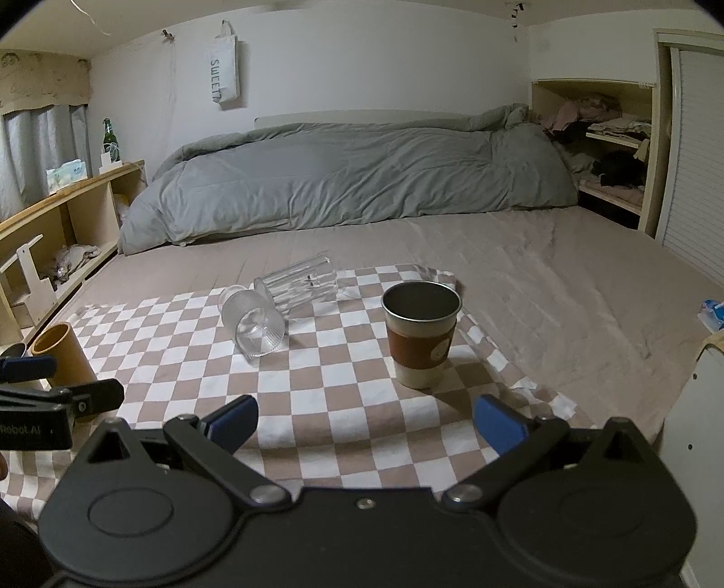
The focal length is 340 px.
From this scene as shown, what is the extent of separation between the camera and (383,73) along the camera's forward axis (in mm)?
1225

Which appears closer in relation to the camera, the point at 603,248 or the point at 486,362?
the point at 486,362

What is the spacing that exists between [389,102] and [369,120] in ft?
0.454

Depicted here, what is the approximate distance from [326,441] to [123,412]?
26.8cm

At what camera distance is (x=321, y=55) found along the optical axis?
1.130 m

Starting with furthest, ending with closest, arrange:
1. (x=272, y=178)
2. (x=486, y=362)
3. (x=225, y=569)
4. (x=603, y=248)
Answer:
(x=272, y=178) → (x=603, y=248) → (x=486, y=362) → (x=225, y=569)

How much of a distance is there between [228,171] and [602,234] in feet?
4.481

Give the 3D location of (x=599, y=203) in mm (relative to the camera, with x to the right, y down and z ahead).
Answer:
(1030, -493, 1195)

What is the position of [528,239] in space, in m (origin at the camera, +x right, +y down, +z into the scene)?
(0.493, -0.229, 0.949)

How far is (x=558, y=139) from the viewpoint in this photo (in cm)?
129.0

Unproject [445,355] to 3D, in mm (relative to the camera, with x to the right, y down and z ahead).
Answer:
(81, 45, 354)

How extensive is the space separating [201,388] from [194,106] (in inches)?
53.92

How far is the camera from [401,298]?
0.356m

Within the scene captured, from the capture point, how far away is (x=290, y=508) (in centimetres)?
5.3

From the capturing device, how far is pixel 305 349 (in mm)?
441

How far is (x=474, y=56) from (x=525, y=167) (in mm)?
653

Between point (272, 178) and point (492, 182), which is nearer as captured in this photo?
point (272, 178)

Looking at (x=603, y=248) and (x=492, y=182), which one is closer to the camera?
(x=603, y=248)

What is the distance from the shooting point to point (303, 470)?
32.4cm

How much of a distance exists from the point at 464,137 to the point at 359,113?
18.57 inches

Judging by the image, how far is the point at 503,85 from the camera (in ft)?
4.311

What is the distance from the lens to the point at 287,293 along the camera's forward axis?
1.595ft

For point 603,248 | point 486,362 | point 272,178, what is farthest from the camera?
point 272,178
